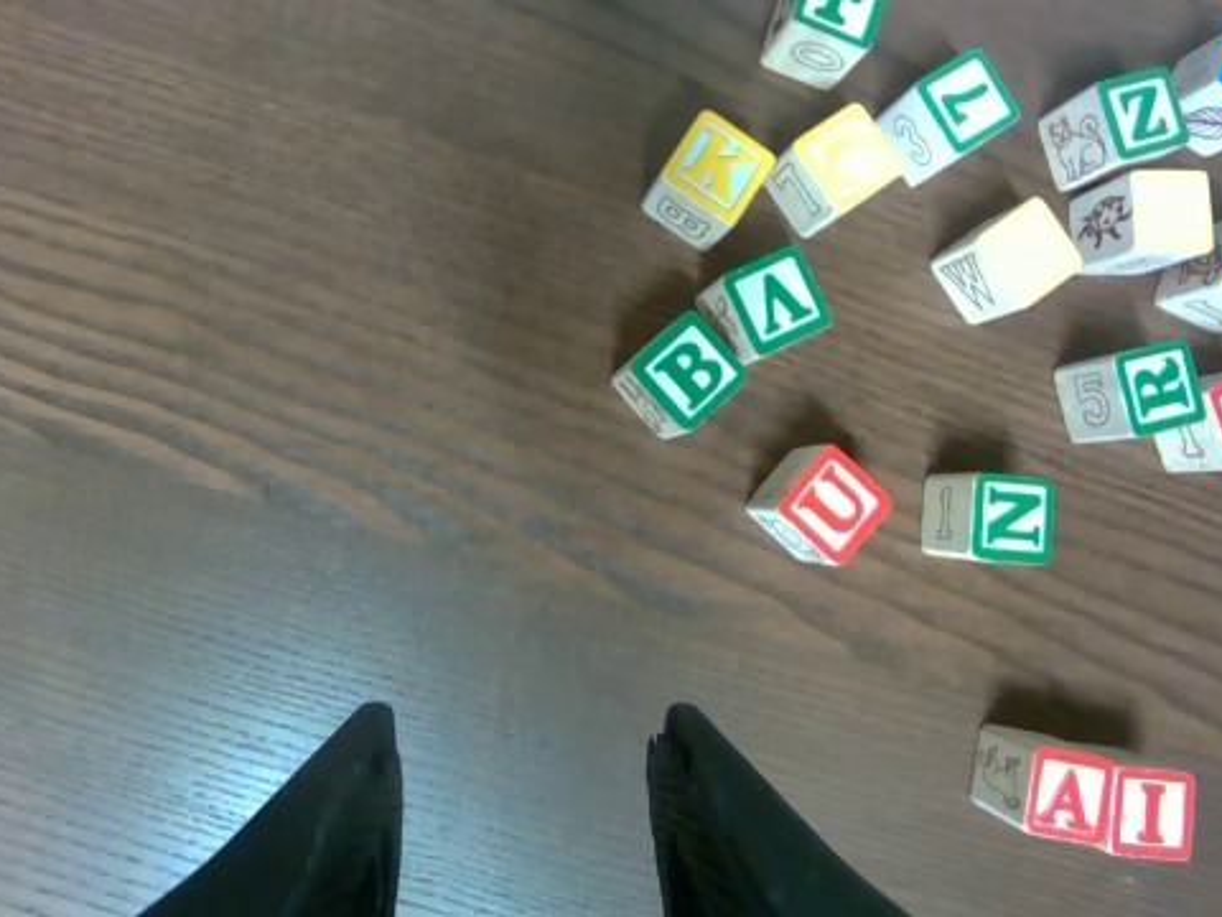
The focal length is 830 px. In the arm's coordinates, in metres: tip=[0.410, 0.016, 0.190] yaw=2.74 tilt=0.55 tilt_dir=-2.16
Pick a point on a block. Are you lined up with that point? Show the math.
Block: at (714, 174)
Spot straight below the gripper: (452, 601)
Error right in the picture ~ 0.083 m
Error up in the picture ~ 0.144 m
Picture right, in the arm's axes = (cos(yaw), sin(yaw)) = (cos(2.74), sin(2.74)) = (-0.920, 0.391)
Picture up, in the arm's axes = (-sin(yaw), cos(yaw)) = (-0.391, -0.920)
Move = error right * picture right + error up * picture up = 0.083 * (-0.920, 0.391) + 0.144 * (-0.391, -0.920) = (-0.133, -0.100) m
Target = tip + move = (0.410, 0.016) + (-0.133, -0.100) = (0.277, -0.084) m
Distance to move = sqrt((-0.133)**2 + (-0.100)**2) = 0.166 m
Lined up (within 0.02 m)? 0.166 >= 0.02, so no
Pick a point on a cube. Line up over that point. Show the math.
Cube: at (1116, 126)
Spot straight below the gripper: (452, 601)
Error right in the picture ~ 0.232 m
Error up in the picture ~ 0.170 m
Picture right, in the arm's axes = (cos(yaw), sin(yaw)) = (cos(2.74), sin(2.74)) = (-0.920, 0.391)
Picture up, in the arm's axes = (-sin(yaw), cos(yaw)) = (-0.391, -0.920)
Move = error right * picture right + error up * picture up = 0.232 * (-0.920, 0.391) + 0.170 * (-0.391, -0.920) = (-0.280, -0.066) m
Target = tip + move = (0.410, 0.016) + (-0.280, -0.066) = (0.130, -0.050) m
Distance to move = sqrt((-0.280)**2 + (-0.066)**2) = 0.288 m
Lined up to begin with (within 0.02 m)? 0.288 >= 0.02, so no
